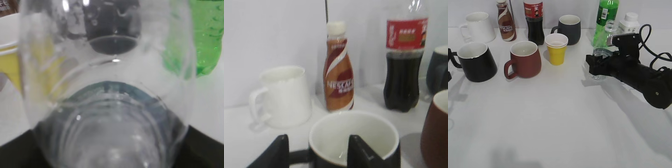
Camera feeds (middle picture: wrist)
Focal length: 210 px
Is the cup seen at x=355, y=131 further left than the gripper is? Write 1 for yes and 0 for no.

0

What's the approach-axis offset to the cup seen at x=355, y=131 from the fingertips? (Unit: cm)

Roughly 8.8 centimetres ahead of the tips.

